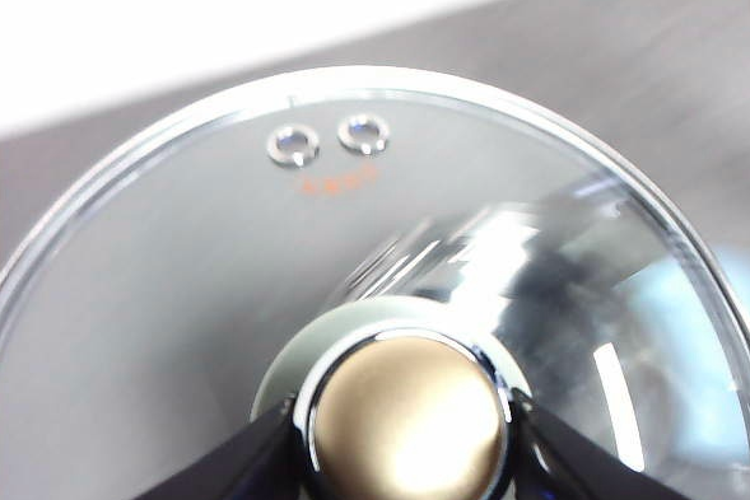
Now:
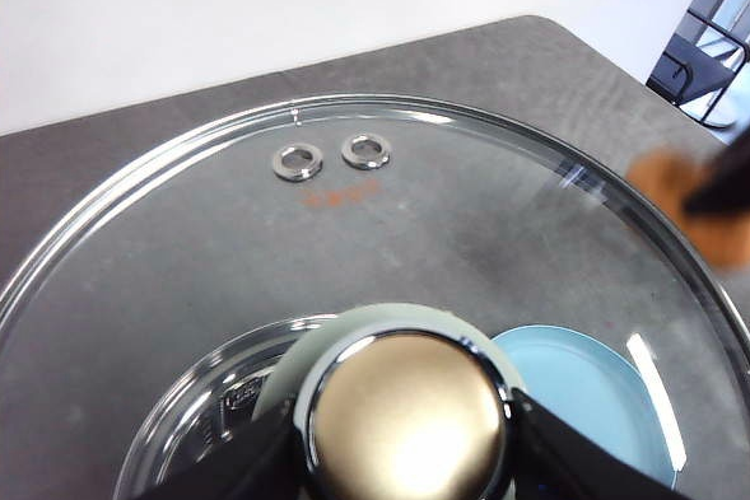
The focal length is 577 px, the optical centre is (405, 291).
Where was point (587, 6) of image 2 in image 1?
out of view
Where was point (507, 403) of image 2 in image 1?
on the gripper
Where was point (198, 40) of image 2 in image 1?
out of view
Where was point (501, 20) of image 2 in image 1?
out of view
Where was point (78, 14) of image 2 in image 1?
out of view
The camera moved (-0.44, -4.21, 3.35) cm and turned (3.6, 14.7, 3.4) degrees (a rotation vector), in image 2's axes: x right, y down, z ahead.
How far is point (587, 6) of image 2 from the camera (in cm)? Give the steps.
Match in image 1: out of view, so can't triangulate
Estimated depth ≈ 115.4 cm
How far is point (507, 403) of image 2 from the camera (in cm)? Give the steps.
Match in image 1: it moves with the camera, so can't triangulate
Estimated depth ≈ 11.6 cm
